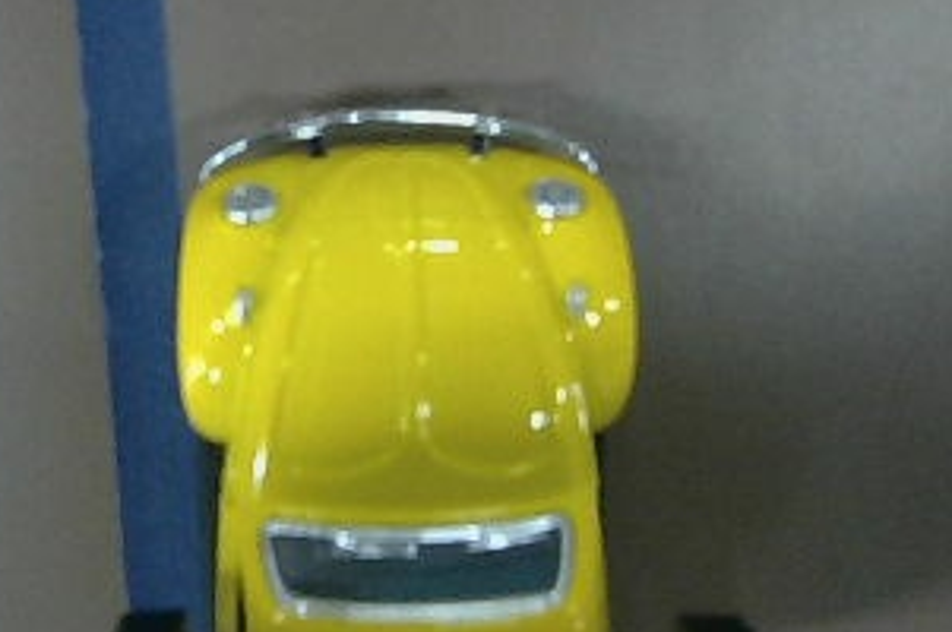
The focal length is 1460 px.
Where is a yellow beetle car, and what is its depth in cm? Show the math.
Pixel: (409, 289)
Endpoints: (219, 515), (596, 515)
Span in the image = 596 - 219 = 377 px
Physical span ≈ 3.6 cm
Depth = focal length * physical span / span in the image = 1460 * 3.6 / 377 = 13.9 cm
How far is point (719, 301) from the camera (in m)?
0.176
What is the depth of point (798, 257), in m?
0.176
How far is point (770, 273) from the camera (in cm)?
17.6
